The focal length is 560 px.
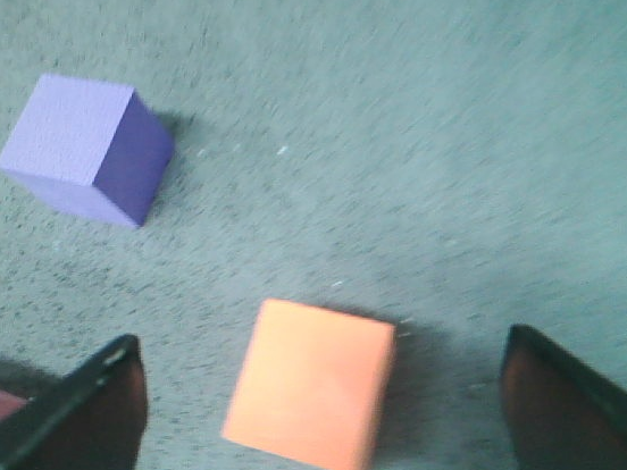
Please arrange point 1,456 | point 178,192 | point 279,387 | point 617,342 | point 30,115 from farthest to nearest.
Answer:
point 178,192 → point 30,115 → point 617,342 → point 279,387 → point 1,456

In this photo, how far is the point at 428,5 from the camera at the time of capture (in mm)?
378

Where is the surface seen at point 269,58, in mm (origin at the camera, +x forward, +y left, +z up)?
(381, 30, 121)

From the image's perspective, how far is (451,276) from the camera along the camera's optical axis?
1.010 ft

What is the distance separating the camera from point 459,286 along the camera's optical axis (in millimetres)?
305

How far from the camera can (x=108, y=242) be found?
0.345m

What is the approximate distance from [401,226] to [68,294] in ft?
0.655

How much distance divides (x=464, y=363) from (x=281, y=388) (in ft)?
0.343

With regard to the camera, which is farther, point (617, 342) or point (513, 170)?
point (513, 170)

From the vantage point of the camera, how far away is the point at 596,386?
3.46 inches

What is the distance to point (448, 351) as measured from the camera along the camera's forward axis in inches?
11.55

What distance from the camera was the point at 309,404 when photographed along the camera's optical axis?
235 millimetres

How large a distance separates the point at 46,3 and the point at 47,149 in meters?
0.193

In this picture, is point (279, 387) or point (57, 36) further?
point (57, 36)

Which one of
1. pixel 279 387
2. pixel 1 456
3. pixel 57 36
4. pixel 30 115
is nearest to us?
pixel 1 456

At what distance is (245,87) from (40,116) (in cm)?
12.7

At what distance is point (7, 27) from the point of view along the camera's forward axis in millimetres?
426

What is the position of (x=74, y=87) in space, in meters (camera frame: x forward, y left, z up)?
(0.314, 0.133, 0.082)

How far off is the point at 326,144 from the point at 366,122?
2.9 centimetres

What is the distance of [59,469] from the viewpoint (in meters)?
0.074

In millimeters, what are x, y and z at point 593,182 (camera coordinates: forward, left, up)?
(317, -159, 30)

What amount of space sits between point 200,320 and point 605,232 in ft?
0.752
